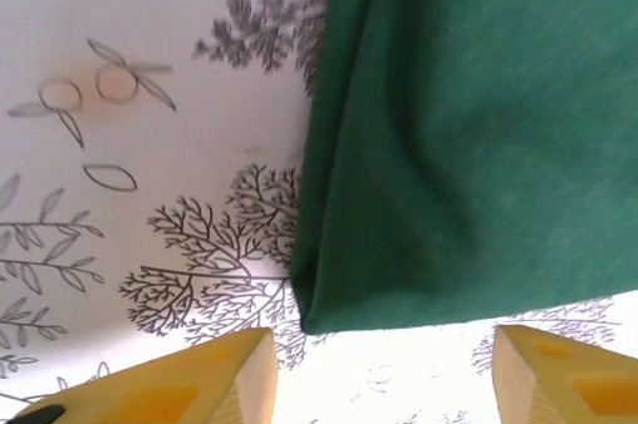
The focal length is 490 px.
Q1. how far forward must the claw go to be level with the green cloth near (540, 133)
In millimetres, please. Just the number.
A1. 37

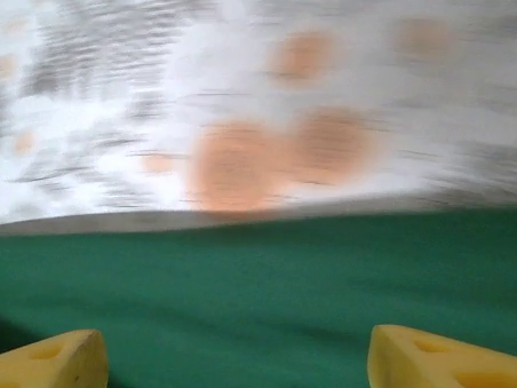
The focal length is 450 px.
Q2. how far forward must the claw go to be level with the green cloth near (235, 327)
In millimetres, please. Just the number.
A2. 70

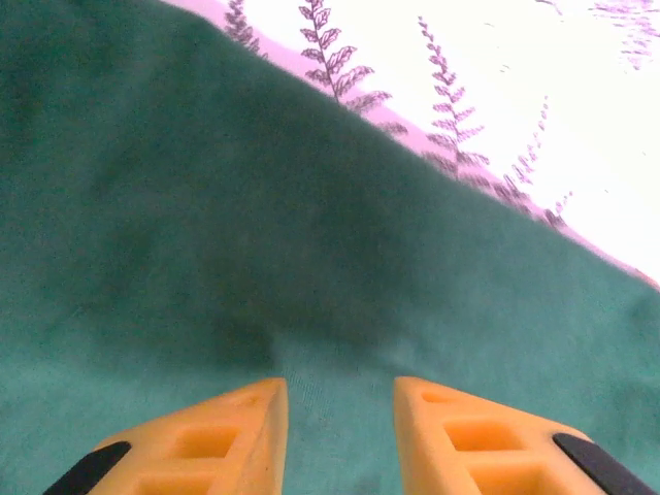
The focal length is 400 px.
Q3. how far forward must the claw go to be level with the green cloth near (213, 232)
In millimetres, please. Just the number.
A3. 22

